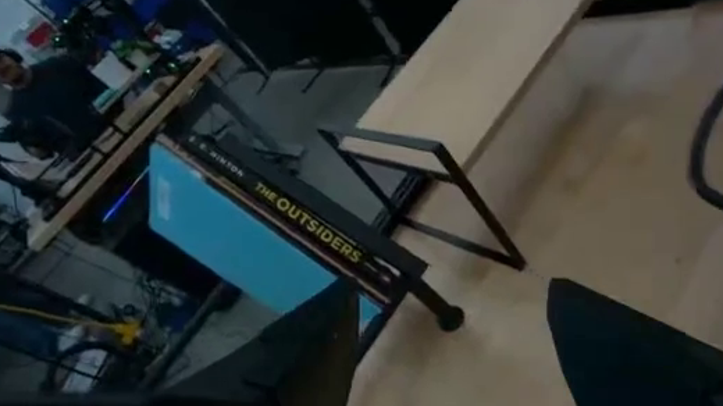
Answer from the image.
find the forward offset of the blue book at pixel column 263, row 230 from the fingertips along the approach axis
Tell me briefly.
The blue book at pixel column 263, row 230: 24 cm.

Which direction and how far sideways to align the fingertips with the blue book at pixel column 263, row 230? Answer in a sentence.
My estimate is 13 cm left.

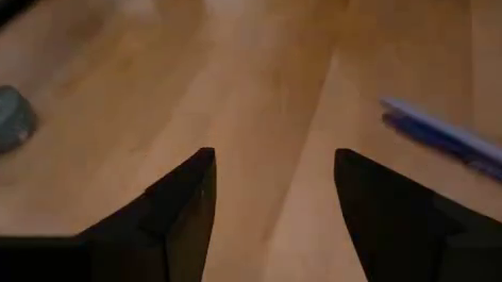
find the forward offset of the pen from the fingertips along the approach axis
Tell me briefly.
The pen: 14 cm.

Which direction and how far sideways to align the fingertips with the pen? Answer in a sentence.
My estimate is 17 cm right.

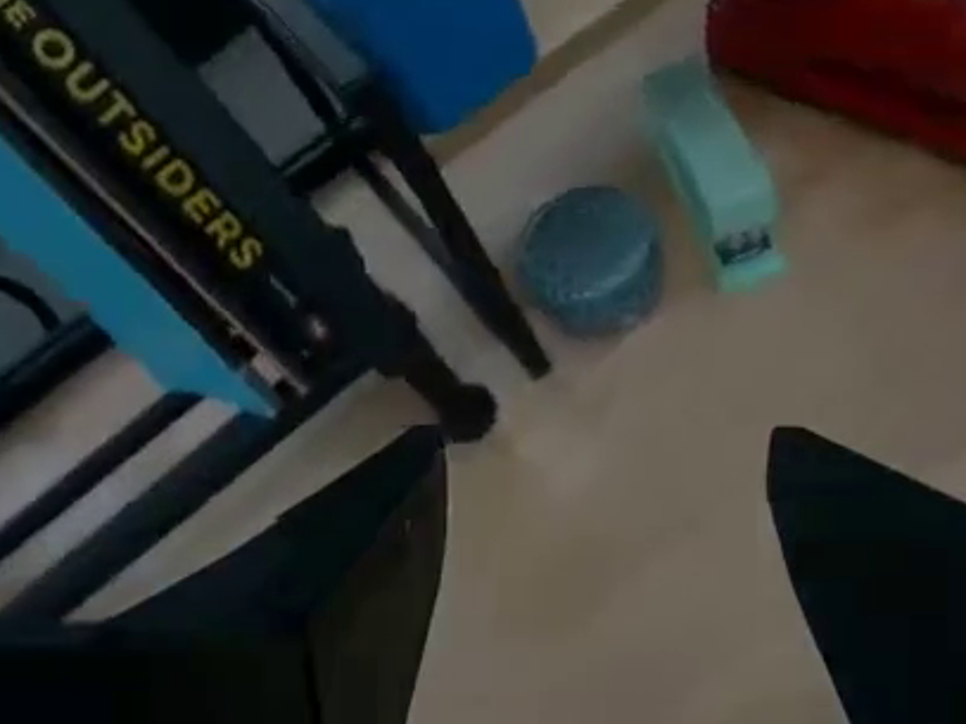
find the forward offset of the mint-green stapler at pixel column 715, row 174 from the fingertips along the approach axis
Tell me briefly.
The mint-green stapler at pixel column 715, row 174: 22 cm.

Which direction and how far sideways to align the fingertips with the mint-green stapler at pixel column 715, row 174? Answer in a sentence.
My estimate is 6 cm right.

